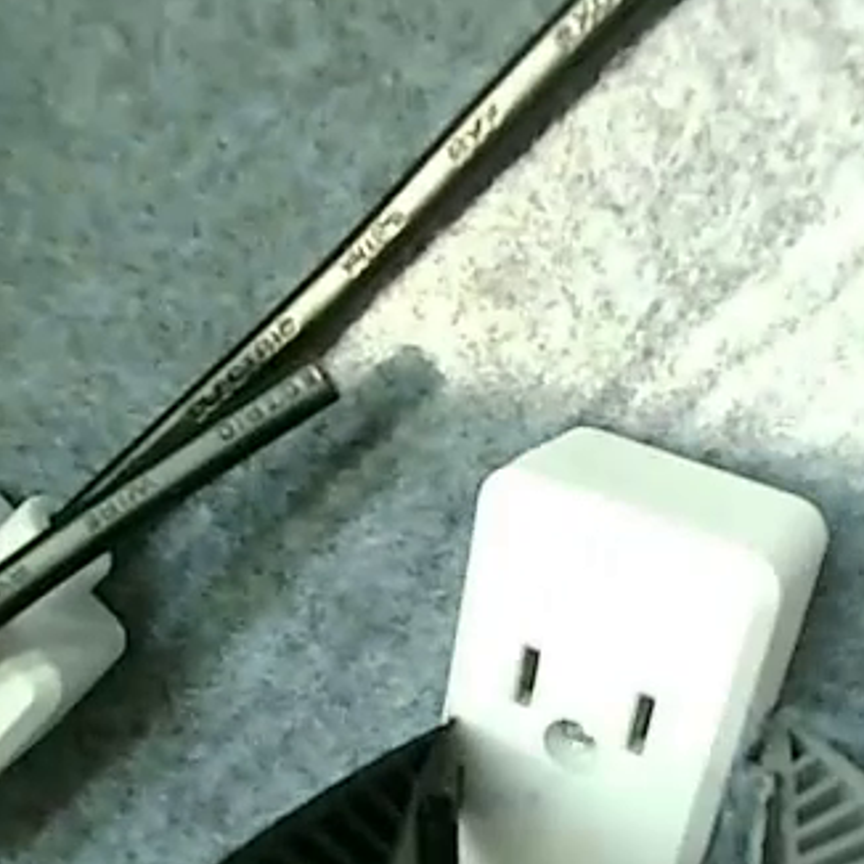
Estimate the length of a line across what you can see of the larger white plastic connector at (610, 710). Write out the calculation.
Physical span: about 3.1 cm
Opposite edges: (455, 659), (737, 753)
Span in the image = sqrt((737 - 455)^2 + (753 - 659)^2) = 297 px
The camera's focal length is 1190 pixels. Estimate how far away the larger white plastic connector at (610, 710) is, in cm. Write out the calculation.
Distance = focal length * physical span / span in the image = 1190 * 3.1 / 297 = 12.4 cm
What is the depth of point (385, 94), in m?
0.121
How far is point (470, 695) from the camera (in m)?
0.128
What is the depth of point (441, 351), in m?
0.127
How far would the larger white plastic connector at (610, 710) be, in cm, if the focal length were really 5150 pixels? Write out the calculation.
Distance = focal length * physical span / span in the image = 5150 * 3.1 / 297 = 53.8 cm
